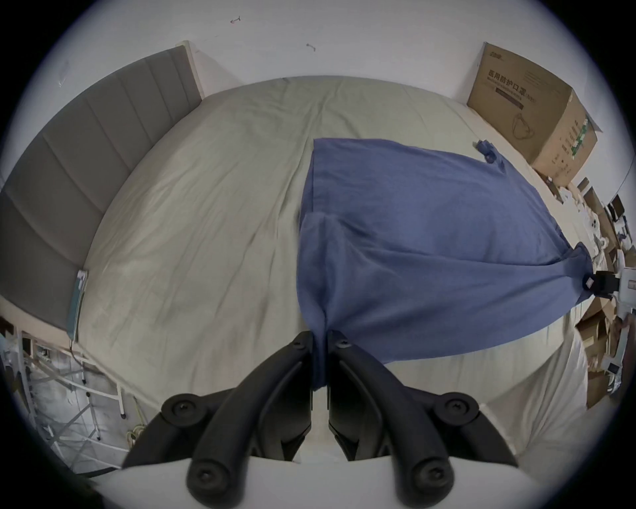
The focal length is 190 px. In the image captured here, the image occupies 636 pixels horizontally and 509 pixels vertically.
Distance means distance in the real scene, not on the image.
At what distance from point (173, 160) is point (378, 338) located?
519 millimetres

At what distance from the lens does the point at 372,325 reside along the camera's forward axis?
14.9 cm

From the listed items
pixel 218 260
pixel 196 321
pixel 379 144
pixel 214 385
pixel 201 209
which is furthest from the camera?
pixel 379 144

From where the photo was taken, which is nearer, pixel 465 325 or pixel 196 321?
pixel 465 325

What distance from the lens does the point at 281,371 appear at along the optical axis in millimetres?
68

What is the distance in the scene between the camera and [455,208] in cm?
21.4

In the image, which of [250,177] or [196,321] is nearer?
[196,321]

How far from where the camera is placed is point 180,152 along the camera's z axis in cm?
33.4

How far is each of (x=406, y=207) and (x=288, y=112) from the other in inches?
15.14

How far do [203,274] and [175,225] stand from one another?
0.363 feet

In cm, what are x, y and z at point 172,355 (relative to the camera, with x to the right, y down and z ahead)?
(-16.2, 11.2, 14.9)

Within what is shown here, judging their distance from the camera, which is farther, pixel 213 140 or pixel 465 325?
pixel 213 140

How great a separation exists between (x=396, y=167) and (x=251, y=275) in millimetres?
251

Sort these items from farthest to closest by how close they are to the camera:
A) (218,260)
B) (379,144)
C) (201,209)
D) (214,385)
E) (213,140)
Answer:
1. (213,140)
2. (379,144)
3. (201,209)
4. (218,260)
5. (214,385)

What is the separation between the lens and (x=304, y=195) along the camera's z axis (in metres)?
0.237

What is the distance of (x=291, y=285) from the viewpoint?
185mm

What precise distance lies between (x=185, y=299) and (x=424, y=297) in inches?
10.10

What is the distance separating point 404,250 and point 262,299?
0.156 metres

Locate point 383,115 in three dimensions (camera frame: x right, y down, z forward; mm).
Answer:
(166, -357, 375)

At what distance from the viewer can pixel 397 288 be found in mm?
165

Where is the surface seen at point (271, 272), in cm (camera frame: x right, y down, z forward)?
(-4.9, 1.8, 19.2)

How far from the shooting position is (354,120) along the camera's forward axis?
35.0cm

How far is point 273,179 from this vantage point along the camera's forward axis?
10.13 inches
